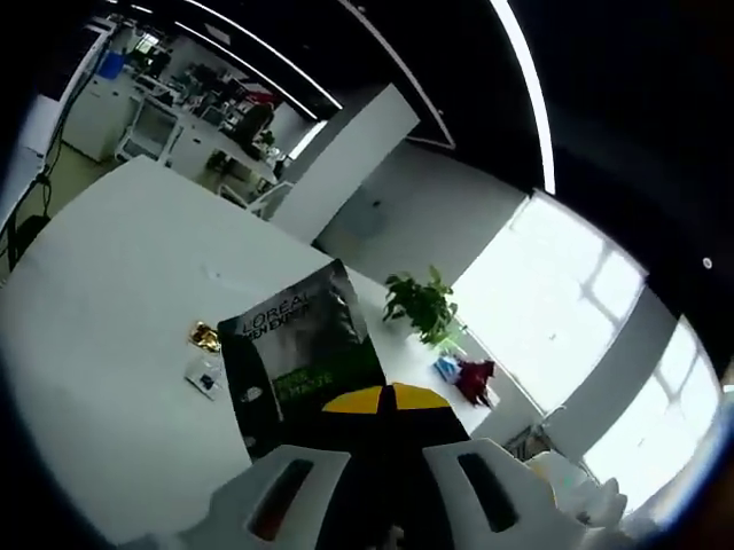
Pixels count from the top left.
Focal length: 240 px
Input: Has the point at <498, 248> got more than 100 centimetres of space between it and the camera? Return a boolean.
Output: True
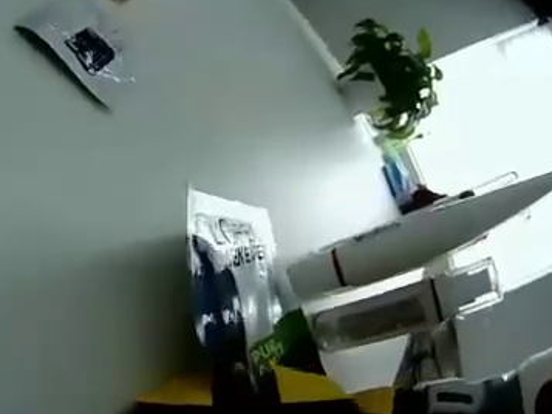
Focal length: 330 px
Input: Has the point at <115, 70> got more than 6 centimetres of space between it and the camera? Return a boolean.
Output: True
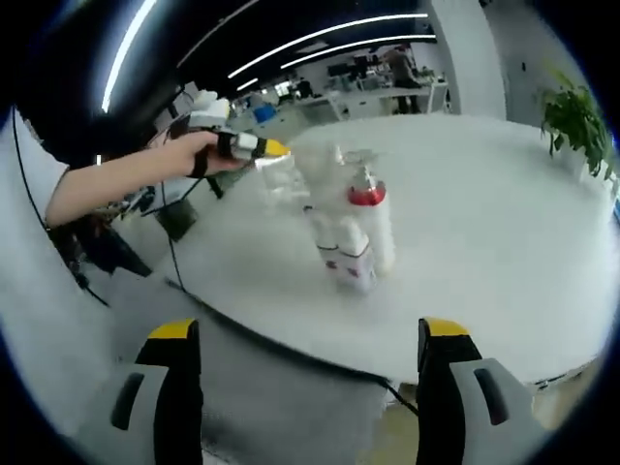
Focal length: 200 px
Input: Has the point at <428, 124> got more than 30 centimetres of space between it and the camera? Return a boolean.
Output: True
